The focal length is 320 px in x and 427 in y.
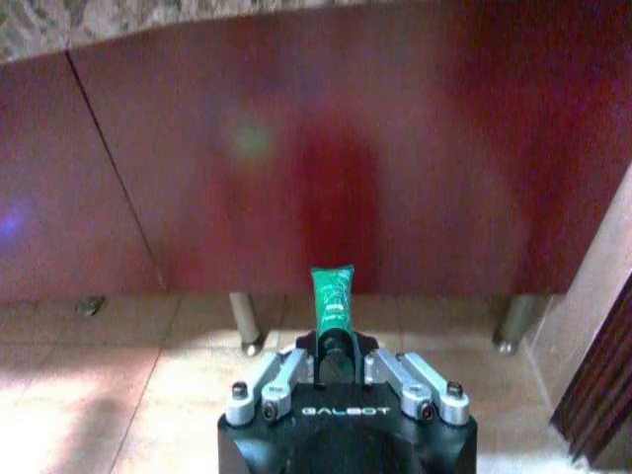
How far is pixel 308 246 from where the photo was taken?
0.581 m

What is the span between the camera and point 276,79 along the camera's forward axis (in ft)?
1.432

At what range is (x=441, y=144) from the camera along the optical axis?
469 millimetres

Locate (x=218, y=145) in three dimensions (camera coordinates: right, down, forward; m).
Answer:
(-0.153, -0.113, 0.492)

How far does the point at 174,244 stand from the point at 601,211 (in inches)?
28.76

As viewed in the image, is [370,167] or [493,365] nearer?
[370,167]

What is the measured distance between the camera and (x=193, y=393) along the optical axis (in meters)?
0.776

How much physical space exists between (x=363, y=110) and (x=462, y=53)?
0.441 feet

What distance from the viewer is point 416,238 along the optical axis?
558 mm

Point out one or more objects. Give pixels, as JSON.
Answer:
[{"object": "green packet", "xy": [332, 301]}]

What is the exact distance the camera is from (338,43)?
41.0cm

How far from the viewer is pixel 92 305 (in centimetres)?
95.6

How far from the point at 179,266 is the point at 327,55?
413 mm

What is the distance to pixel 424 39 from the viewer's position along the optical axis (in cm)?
40.2

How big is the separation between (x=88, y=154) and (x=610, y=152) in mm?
794

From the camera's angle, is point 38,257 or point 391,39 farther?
point 38,257

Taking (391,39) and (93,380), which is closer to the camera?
(391,39)

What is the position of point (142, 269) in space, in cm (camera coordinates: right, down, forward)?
(-35.0, 3.8, 63.6)
